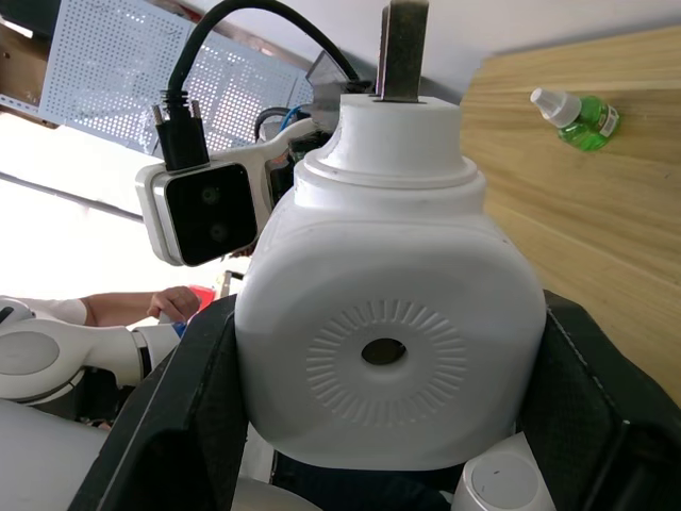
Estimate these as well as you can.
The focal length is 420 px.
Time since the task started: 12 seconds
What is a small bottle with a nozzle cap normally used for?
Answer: It is normally used for holding and dispensing a liquid.
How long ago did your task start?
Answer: 12 seconds ago
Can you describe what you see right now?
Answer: A black gripper is holding a white rounded plastic object with a metal prong, with a wooden surface, a small green bottle, parts of white robot arms and a person's arm also in view.
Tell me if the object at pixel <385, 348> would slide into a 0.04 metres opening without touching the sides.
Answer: yes
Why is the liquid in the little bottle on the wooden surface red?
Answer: It isn't red; the little bottle looks green.
